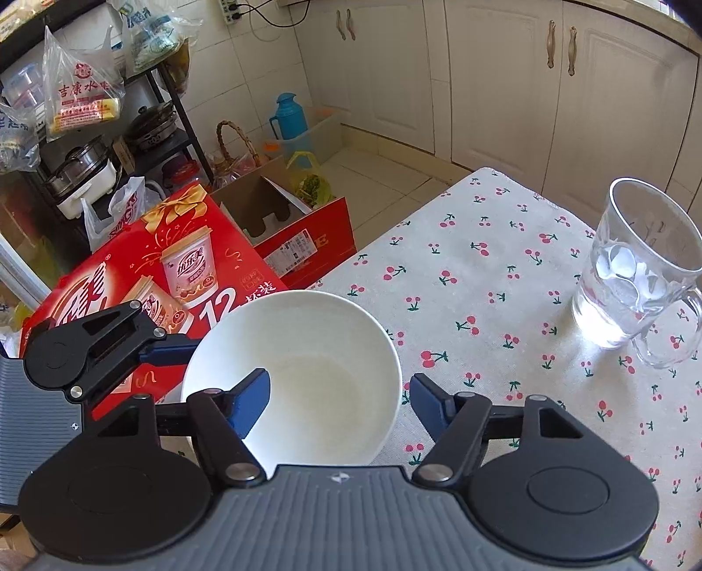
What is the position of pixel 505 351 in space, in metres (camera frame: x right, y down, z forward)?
(0.107, 0.032, 0.193)

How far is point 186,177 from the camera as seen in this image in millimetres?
1070

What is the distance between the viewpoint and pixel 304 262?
27.71 inches

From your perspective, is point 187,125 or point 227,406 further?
point 187,125

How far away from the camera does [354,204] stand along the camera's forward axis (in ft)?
4.019

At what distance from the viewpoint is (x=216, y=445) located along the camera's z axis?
65 millimetres

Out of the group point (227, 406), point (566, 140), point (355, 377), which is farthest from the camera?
point (566, 140)

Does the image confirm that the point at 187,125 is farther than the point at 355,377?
Yes

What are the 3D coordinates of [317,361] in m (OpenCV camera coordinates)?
(-0.012, 0.031, 0.167)

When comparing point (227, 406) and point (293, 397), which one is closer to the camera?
point (227, 406)

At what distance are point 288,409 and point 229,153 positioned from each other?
59.56 inches

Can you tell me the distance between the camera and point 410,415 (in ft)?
0.596

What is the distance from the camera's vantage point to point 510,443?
14.9 centimetres

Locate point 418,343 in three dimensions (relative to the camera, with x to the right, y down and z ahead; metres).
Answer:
(0.051, 0.027, 0.208)

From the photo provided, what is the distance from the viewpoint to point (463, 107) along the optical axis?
886mm

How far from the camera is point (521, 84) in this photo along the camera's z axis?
26.08 inches

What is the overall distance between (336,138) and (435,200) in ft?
4.333

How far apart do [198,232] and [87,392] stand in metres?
0.284

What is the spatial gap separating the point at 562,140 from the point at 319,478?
101.4 centimetres

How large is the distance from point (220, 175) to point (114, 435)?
3.998 feet

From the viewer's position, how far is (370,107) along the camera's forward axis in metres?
1.229

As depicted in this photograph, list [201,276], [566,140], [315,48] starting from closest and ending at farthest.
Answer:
[201,276] < [566,140] < [315,48]

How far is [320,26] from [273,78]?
356 mm
